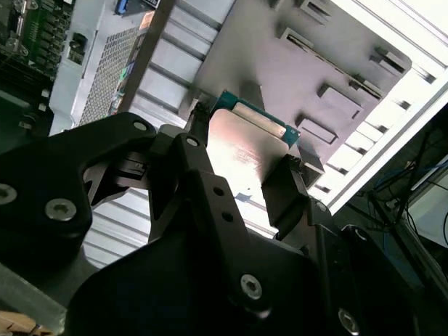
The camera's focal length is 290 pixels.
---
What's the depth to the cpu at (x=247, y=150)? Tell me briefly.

Maybe 14.6 centimeters.

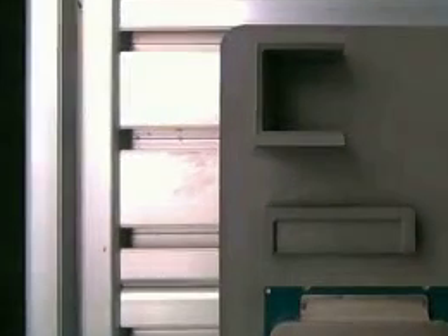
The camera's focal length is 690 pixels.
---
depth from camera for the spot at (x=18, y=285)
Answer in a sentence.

It's 116.9 centimeters away.

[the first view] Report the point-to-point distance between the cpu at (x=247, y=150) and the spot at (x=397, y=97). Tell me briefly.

32.0 centimeters

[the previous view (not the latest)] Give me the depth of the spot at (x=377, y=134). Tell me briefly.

About 39.9 centimeters from the camera.

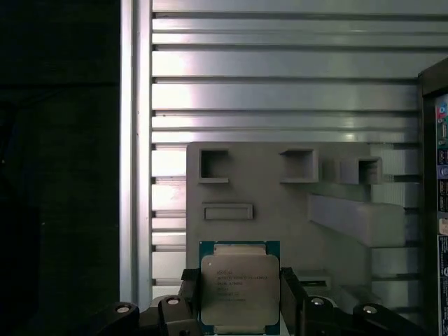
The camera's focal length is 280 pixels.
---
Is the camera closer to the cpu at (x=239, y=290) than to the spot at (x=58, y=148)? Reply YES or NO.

YES.

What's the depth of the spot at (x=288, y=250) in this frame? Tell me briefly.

32.4 centimeters from the camera.

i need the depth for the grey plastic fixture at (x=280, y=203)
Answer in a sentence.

I'd say 32.5 centimeters.

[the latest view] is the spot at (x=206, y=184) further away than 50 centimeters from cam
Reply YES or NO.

NO.

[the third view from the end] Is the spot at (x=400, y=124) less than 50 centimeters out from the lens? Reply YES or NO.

YES.

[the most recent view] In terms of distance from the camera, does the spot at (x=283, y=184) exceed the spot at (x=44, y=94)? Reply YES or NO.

NO.

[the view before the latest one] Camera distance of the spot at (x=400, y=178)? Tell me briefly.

Maybe 26.6 centimeters.

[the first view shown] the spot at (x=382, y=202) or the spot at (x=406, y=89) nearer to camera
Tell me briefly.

The spot at (x=406, y=89), I think.

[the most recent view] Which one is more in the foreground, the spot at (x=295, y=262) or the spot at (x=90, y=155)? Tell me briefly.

Looks like the spot at (x=295, y=262).

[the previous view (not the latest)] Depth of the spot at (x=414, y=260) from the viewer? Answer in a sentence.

It's 26.7 centimeters away.

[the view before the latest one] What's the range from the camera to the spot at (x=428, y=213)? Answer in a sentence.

That's 26.5 centimeters.

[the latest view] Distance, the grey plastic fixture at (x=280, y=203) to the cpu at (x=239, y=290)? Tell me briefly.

Straight line: 18.7 centimeters.

